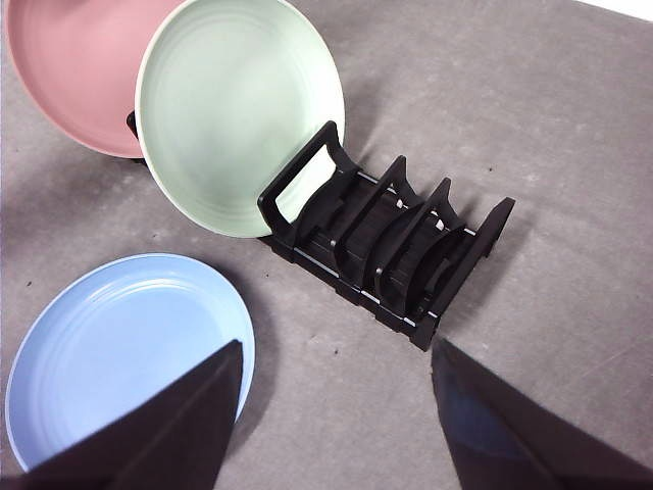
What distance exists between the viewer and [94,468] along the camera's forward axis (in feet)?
0.227

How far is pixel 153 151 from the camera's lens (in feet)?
1.122

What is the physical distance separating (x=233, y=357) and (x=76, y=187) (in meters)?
0.463

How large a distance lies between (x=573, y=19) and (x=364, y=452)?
549 millimetres

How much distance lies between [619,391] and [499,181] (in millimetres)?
211

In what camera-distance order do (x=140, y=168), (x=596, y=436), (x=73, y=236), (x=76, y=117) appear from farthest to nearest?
(x=140, y=168) → (x=73, y=236) → (x=76, y=117) → (x=596, y=436)

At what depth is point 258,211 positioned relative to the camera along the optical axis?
1.349 feet

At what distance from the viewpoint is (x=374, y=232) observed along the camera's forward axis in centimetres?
41.5

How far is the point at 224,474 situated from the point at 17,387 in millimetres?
176

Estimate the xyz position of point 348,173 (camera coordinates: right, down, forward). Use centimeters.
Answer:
(1.3, -6.7, 43.8)

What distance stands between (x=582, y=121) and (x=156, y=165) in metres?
0.422

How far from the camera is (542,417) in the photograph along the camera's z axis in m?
0.081

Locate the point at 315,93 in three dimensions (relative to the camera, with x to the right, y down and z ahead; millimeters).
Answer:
(-18, -144, 442)

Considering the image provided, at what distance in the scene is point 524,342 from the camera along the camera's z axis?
0.380m

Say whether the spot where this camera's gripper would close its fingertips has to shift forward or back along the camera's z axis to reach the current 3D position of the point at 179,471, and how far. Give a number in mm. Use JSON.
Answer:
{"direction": "back", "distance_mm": 38}

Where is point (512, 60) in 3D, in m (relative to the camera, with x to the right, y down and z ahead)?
(0.206, -0.211, 0.535)

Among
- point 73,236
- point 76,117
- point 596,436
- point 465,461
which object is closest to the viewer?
point 465,461

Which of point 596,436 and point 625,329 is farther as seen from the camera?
point 625,329

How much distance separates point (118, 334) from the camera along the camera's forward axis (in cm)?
39.5

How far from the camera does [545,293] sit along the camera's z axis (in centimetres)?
39.9

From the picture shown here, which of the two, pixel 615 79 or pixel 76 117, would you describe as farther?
pixel 615 79

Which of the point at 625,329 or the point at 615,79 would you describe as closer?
the point at 625,329

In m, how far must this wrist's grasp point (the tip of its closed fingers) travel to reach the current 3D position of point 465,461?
0.040

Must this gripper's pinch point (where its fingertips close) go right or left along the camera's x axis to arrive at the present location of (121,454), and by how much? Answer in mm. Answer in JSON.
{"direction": "left", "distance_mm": 34}

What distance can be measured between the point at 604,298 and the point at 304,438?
27.5cm

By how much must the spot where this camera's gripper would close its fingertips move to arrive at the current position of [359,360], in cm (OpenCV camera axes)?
(2.0, 6.8, 26.0)

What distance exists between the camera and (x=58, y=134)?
53.0 centimetres
